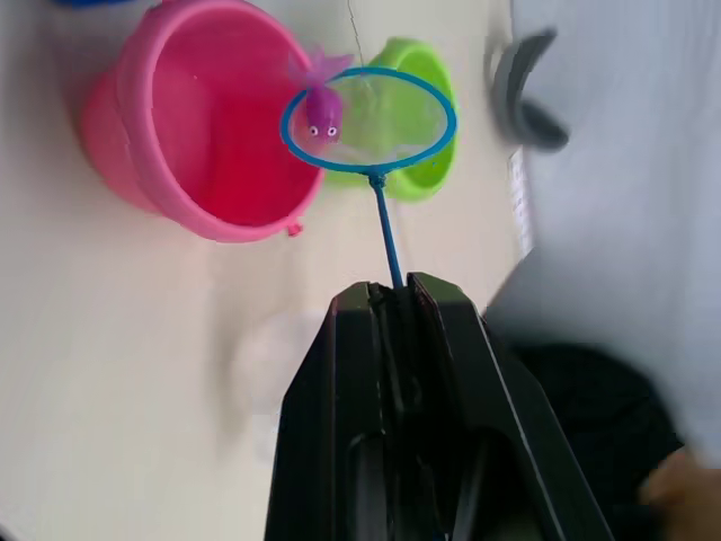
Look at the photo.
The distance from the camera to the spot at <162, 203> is 0.186 m.
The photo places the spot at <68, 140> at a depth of 0.219 m.
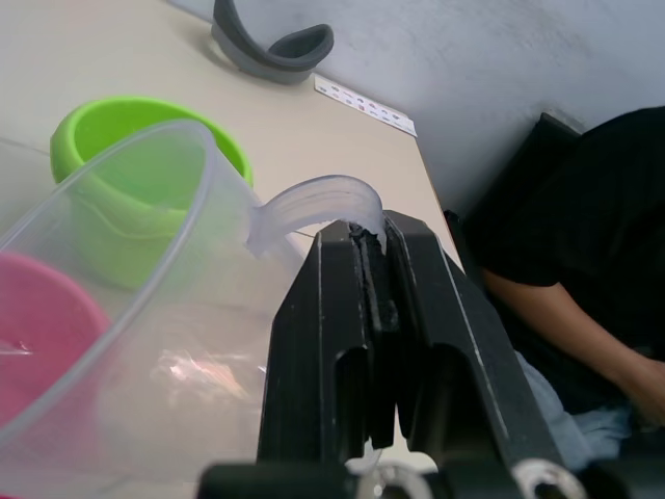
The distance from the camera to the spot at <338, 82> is 0.725 m.
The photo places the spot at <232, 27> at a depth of 0.511 m.
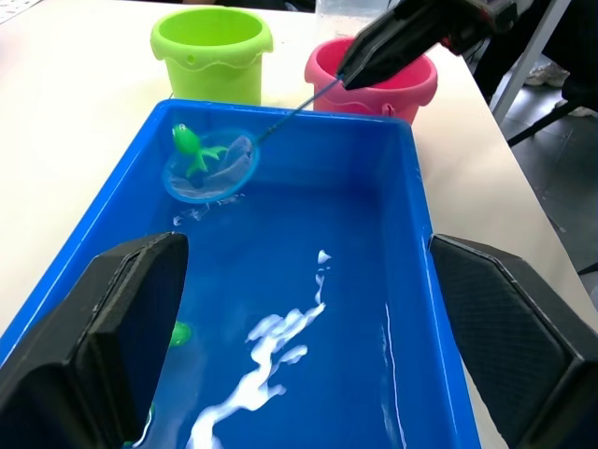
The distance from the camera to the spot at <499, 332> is 0.069 m.
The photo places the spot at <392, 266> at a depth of 0.236 m.
